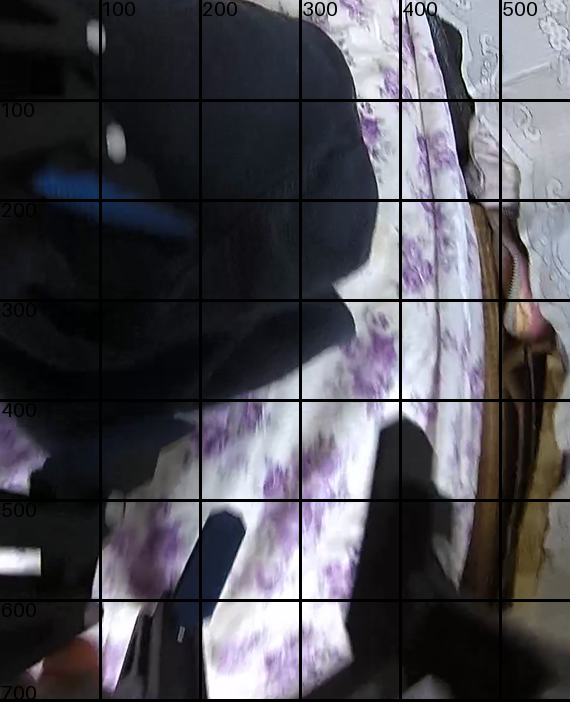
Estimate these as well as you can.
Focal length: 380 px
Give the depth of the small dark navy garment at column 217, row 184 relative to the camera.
Close to 132 millimeters.
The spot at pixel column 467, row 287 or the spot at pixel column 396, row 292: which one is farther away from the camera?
The spot at pixel column 467, row 287 is farther.
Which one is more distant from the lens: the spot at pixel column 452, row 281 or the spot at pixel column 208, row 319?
The spot at pixel column 452, row 281, I'd say.
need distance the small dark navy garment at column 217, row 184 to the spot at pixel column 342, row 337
approx 101 millimeters
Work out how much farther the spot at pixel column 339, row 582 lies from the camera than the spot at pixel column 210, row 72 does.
About 112 millimeters.
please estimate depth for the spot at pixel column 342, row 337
It's 195 millimeters away.
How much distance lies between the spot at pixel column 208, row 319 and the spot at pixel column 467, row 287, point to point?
approx 229 millimeters
